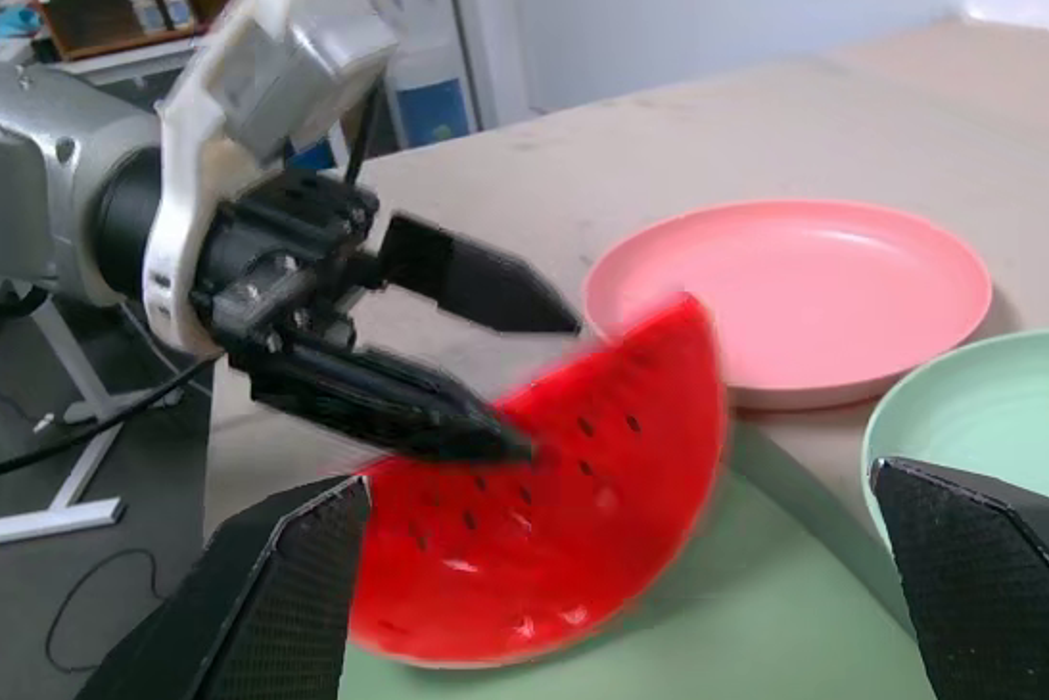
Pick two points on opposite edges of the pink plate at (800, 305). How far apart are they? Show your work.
Physical size ≈ 18.3 cm
Edge pixels: (587, 305), (990, 305)
Apparent size = 990 - 587 = 403 px
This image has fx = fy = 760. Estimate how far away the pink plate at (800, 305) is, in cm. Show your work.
Distance from the camera = focal length * physical size / apparent size = 760 * 18.3 / 403 = 34.5 cm
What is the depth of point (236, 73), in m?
0.190
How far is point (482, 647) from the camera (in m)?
0.236
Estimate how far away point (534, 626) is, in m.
0.238
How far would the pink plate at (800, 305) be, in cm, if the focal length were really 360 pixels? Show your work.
Distance from the camera = focal length * physical size / apparent size = 360 * 18.3 / 403 = 16.3 cm
